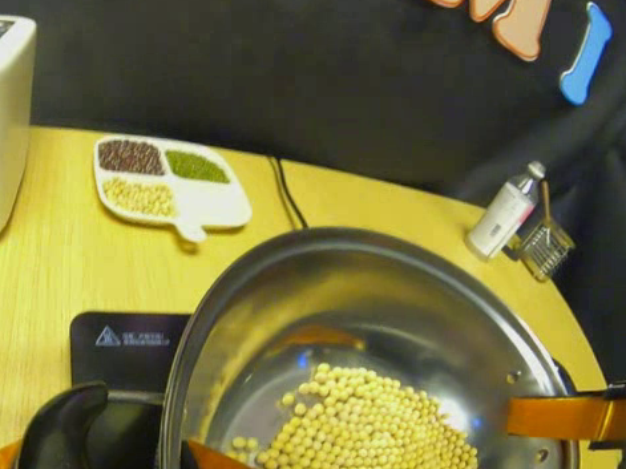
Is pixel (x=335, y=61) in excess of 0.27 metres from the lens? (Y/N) Y
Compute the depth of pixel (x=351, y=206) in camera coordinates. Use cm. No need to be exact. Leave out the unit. 58
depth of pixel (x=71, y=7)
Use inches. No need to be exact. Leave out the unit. 14
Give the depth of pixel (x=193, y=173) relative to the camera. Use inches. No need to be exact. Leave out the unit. 18
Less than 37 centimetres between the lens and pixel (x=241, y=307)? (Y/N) Y
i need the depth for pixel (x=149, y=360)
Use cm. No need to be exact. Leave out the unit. 21
